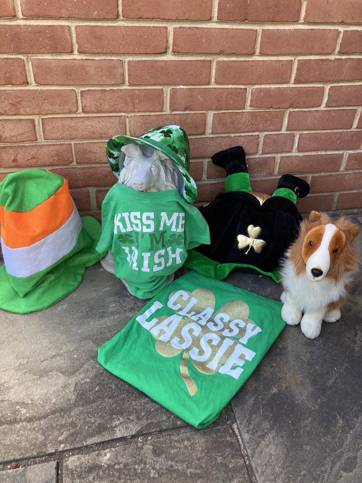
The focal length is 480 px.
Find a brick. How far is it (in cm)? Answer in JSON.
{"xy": [121, 39], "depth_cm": 105.0}
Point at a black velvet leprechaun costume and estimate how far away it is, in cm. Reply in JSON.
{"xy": [247, 222], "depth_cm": 114.6}
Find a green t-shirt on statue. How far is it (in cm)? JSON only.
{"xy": [149, 236], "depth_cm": 103.1}
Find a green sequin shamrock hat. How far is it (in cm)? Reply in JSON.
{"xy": [163, 144], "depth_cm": 97.8}
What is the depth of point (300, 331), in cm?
102.0
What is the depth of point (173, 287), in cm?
112.1
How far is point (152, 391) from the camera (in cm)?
89.3
